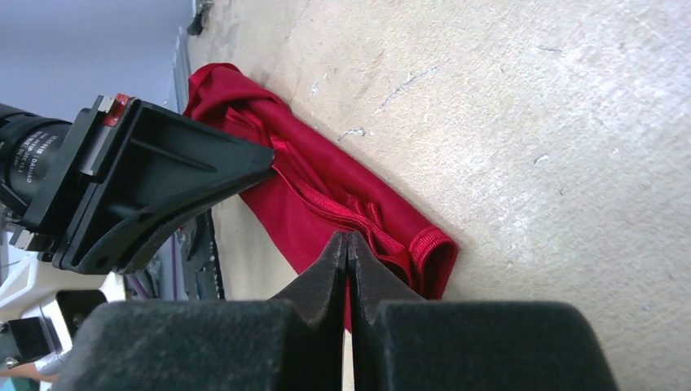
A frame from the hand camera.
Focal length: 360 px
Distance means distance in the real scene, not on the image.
The direct distance between point (x=118, y=112) and point (x=201, y=206) works out to 6.9 centimetres.
The range from the camera to point (x=323, y=266) is 10.1 centimetres.
Point (x=455, y=17) appears at a camera distance of 12.1 centimetres.
